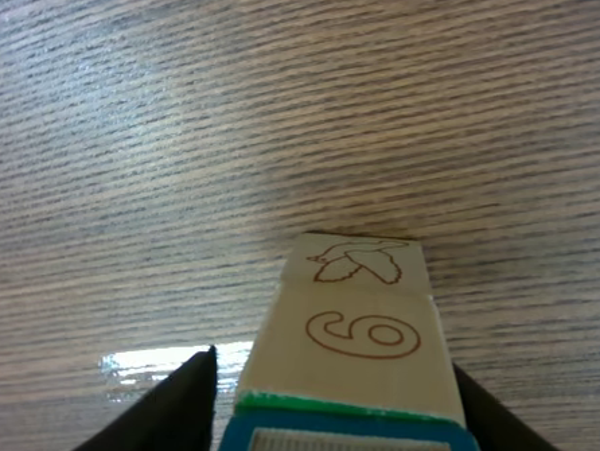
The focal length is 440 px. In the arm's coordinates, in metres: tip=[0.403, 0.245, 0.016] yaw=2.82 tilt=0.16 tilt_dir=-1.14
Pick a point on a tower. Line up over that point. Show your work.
Tower: at (359, 334)
Going straight down, the gripper lands at: (330, 312)
Gap right in the picture ≈ 0.009 m
Gap up in the picture ≈ 0.018 m (as if seen from straight overhead; perspective puts the point's pixel below the landing spot)
Picture right, in the arm's axes = (cos(yaw), sin(yaw)) = (cos(2.82), sin(2.82)) = (-0.949, 0.316)
Picture up, in the arm's axes = (-sin(yaw), cos(yaw)) = (-0.316, -0.949)
Move = gap right × picture right + gap up × picture up = 0.009 × (-0.949, 0.316) + 0.018 × (-0.316, -0.949) = (-0.014, -0.014) m
New position = tip + move = (0.403, 0.245) + (-0.014, -0.014) = (0.389, 0.231) m
Distance to move = √((-0.014)² + (-0.014)²) = 0.01980 m
Already lined up (within 0.02 m)? 0.01980 < 0.02, so yes
